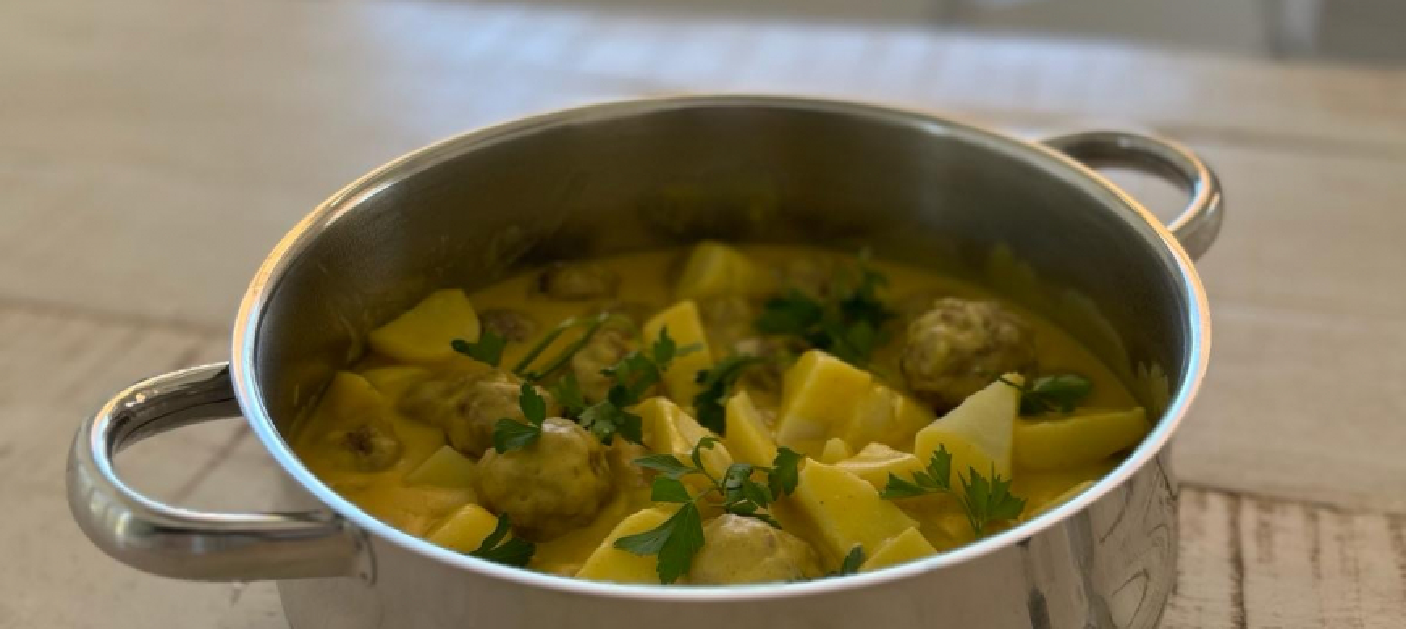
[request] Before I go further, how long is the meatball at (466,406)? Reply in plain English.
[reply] Roughly 42 millimetres at its longest.
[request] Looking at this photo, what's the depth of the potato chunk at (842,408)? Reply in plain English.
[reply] Roughly 657 millimetres.
